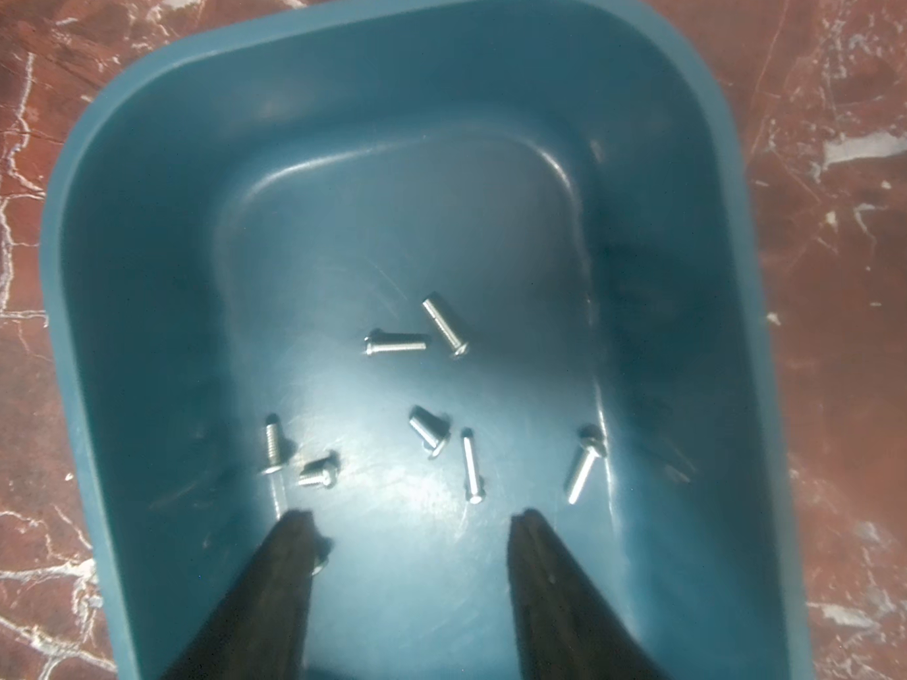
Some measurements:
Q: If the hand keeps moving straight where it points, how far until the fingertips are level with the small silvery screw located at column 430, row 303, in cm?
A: 8.2 centimeters
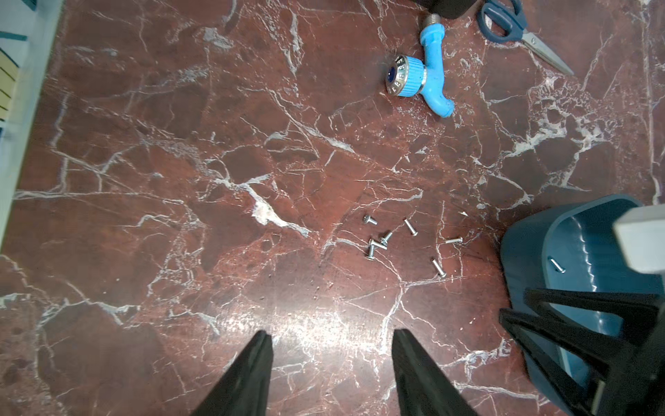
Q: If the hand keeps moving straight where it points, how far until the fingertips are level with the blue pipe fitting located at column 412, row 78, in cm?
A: 22.3 centimeters
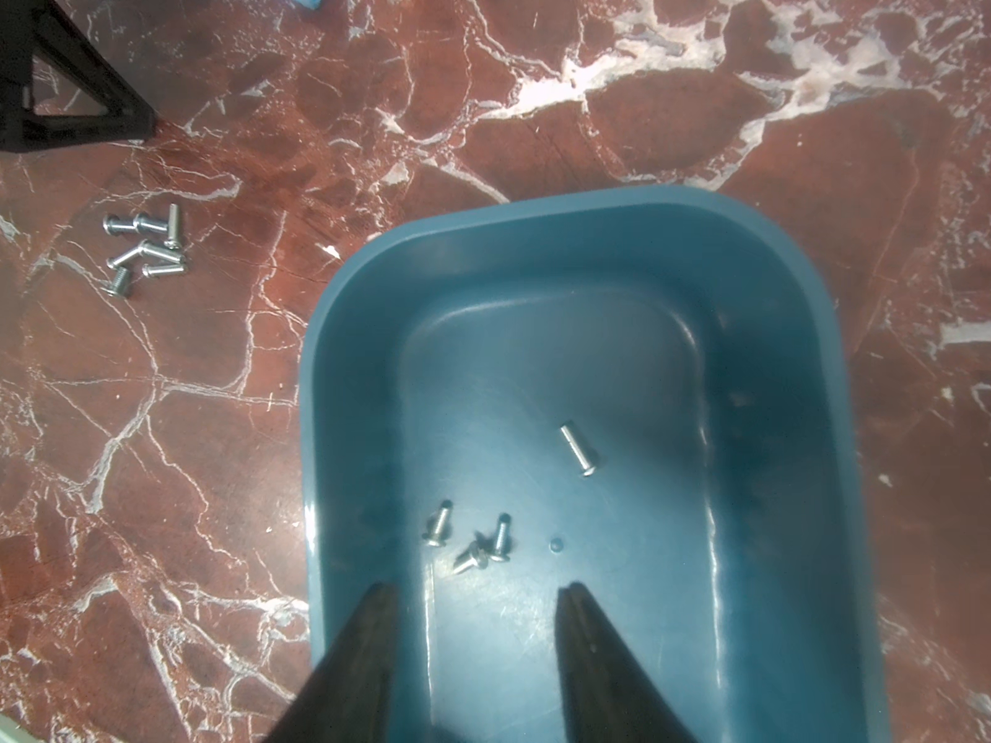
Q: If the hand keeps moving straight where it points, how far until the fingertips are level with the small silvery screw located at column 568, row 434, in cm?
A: 9.3 centimeters
